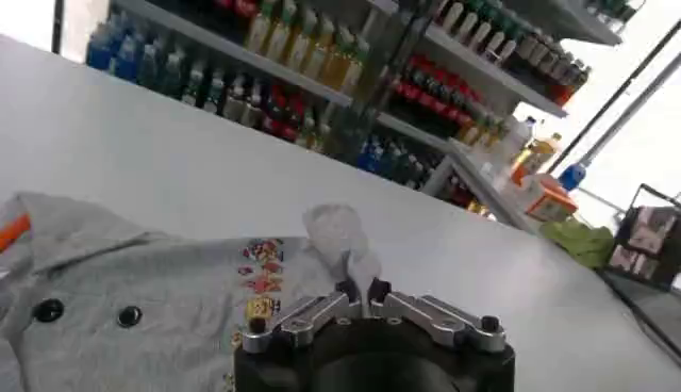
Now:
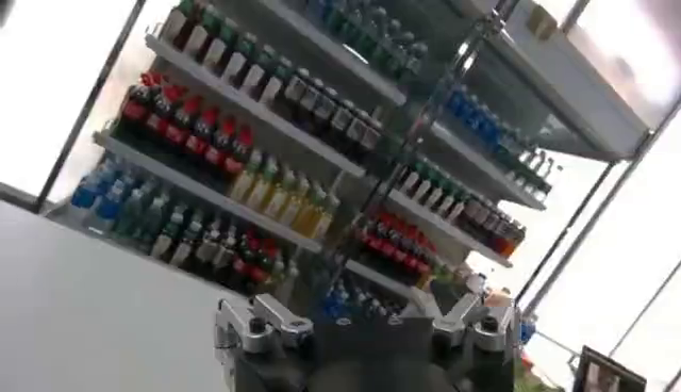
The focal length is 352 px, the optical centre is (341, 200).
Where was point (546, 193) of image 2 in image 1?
[625, 21]
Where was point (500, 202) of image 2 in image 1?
[562, 38]
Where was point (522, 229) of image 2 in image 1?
[586, 70]
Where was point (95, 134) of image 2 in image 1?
out of view
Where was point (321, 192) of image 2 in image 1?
[349, 35]
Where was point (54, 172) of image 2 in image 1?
[56, 26]
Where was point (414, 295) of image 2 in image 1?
[452, 148]
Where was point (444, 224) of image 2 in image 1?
[490, 67]
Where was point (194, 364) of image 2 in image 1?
[206, 187]
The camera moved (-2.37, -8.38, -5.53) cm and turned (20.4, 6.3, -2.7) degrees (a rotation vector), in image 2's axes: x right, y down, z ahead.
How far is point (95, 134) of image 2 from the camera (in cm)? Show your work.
In image 1: out of view, so can't triangulate
Depth ~ 113.2 cm
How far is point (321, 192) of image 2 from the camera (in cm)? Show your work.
In image 1: (349, 35)
Lens distortion: small
With the camera's turn undone = (349, 35) rotated by (-20.4, -6.3, 2.7) degrees = (315, 170)
Disparity in y = 170 - 192 = -22 px
Pixels from centre = 170 - 200 = -30 px
Depth = (focal length * move down - pixels from centre * move ahead) / disparity = (352 * (-8.38) - (-30) * (-5.53)) / (-22) = (-2949.76 - 165.9) / (-22) = -3115.66 / (-22) = 141.6 cm
